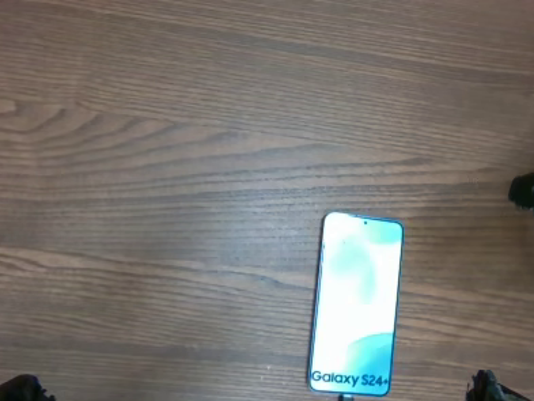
Question: Jaw opening for the phone? Reply in plain English.
Answer: The span of the phone from edge to edge is 2.9 inches.

Question: Before I go further, how long is the phone? Reply in plain English.
Answer: Lengthwise, the phone comes in at around 6.3 inches.

Question: Report the depth value at the phone. Reply in plain English.
Answer: The phone is at a depth of 15.8 inches.

